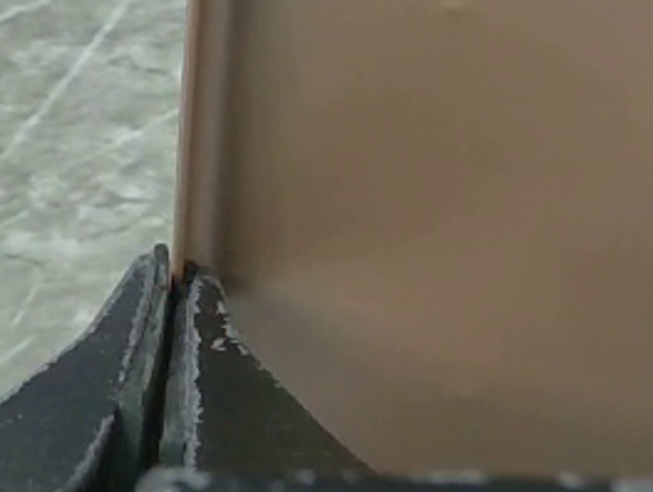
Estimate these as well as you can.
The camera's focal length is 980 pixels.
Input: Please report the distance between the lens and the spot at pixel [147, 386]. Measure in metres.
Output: 0.10 metres
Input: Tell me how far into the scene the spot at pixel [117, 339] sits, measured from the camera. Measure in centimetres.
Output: 11 centimetres
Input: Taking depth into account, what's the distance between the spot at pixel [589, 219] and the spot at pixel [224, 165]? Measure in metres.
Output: 0.06 metres
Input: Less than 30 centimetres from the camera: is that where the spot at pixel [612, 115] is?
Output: yes
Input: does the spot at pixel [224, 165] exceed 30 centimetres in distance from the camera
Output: no
